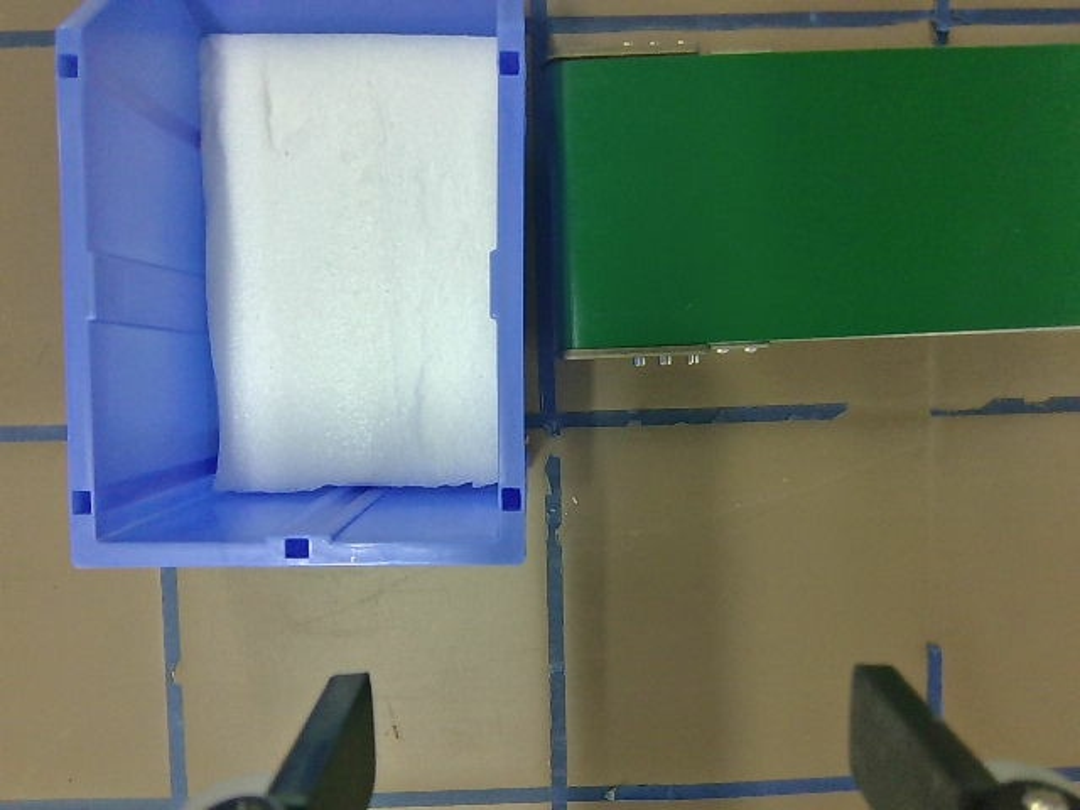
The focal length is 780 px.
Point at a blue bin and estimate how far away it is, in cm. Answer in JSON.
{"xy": [147, 507], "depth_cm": 38.8}
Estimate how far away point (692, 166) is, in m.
0.41
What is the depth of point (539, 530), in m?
0.49
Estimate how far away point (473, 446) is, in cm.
45.0
